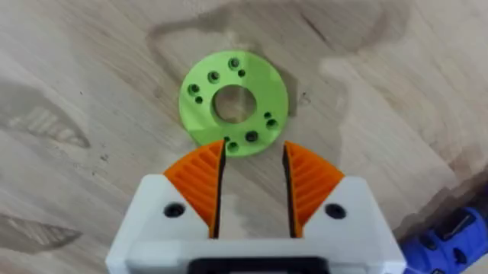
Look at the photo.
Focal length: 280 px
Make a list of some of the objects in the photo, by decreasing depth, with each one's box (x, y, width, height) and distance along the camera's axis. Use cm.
1. blue plastic device: [400, 195, 88, 79], 25.4 cm
2. green round disc: [179, 51, 109, 106], 21.9 cm

